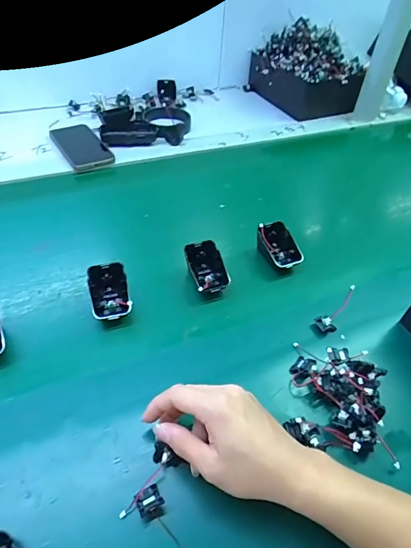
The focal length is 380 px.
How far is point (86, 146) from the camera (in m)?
0.72
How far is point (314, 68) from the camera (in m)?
0.82
